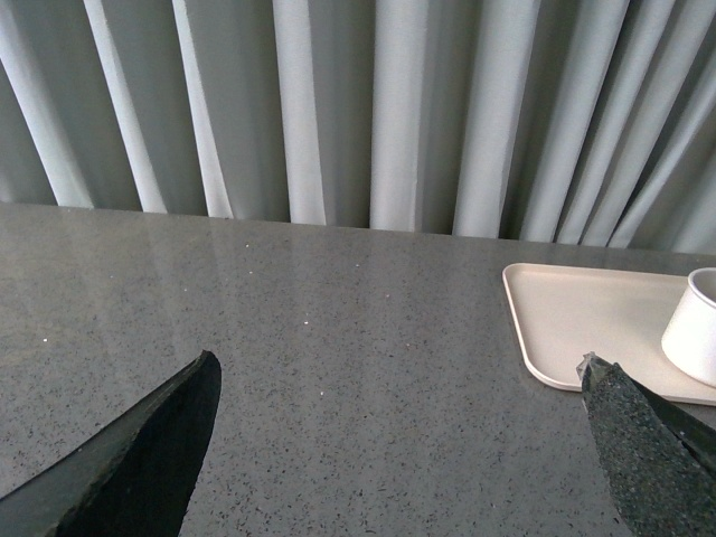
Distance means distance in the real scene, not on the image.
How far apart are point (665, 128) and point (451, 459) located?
1.691ft

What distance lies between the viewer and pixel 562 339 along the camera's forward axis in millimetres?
480

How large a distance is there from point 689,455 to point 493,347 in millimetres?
409

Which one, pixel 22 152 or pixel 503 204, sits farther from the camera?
pixel 22 152

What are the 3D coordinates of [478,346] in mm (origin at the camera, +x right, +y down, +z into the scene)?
(127, 74, 468)

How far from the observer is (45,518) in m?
0.057

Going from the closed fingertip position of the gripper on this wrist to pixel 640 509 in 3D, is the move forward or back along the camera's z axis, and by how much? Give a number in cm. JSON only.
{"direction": "back", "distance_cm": 2.0}

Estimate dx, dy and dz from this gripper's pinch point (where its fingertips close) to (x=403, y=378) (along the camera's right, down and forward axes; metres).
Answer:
(0.035, 0.077, 0.322)

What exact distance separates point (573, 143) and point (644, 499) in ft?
1.906

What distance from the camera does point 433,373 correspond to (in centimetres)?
43.2

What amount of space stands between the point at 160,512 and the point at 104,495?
0.019 meters

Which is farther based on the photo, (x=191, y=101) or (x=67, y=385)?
(x=191, y=101)

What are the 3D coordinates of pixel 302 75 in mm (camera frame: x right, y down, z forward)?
(-70, -257, 572)

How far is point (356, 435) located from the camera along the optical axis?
0.368m

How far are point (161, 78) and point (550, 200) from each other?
58.0cm

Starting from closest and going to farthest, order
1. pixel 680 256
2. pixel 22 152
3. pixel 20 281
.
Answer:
1. pixel 20 281
2. pixel 680 256
3. pixel 22 152

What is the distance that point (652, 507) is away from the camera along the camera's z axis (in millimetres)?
79

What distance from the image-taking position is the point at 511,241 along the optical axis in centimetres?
67.8

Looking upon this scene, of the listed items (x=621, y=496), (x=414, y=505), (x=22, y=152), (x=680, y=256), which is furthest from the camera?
(x=22, y=152)

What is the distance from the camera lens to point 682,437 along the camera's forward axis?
0.073 meters

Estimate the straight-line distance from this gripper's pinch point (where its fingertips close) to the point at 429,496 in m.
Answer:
0.267

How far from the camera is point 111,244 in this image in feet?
2.120

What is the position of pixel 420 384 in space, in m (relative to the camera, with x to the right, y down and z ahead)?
(0.059, 0.102, 0.419)

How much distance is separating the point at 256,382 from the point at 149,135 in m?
0.445

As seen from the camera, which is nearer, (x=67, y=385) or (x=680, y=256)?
(x=67, y=385)

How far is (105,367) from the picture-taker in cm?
43.1

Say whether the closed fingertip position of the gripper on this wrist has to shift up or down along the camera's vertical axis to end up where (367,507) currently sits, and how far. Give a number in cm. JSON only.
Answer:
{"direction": "down", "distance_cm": 14.4}
